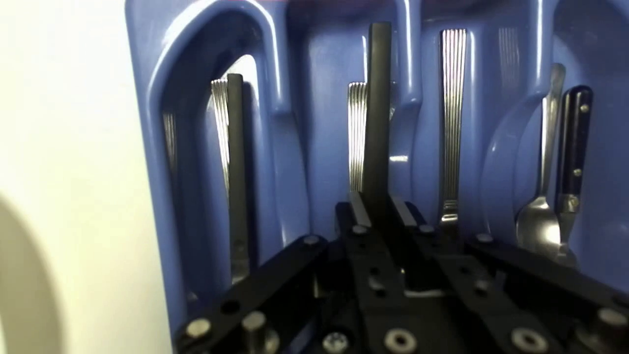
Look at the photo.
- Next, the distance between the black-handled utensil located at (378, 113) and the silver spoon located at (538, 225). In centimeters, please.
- Best guess: 14.3 centimetres.
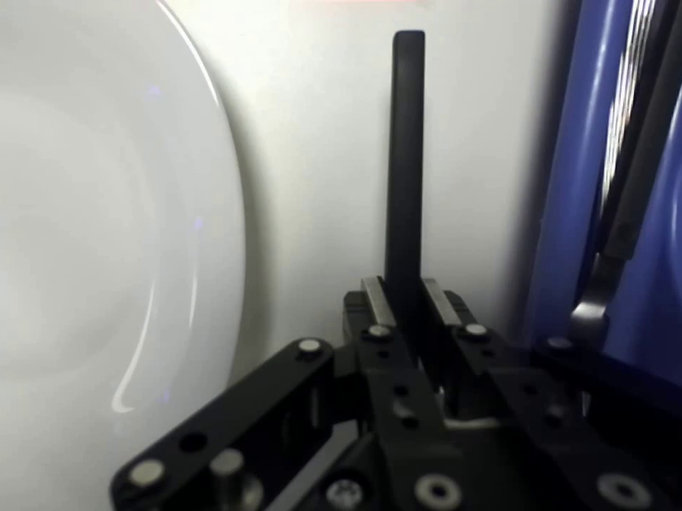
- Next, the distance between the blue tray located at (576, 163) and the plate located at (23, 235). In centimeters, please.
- Best guess: 20.5 centimetres.
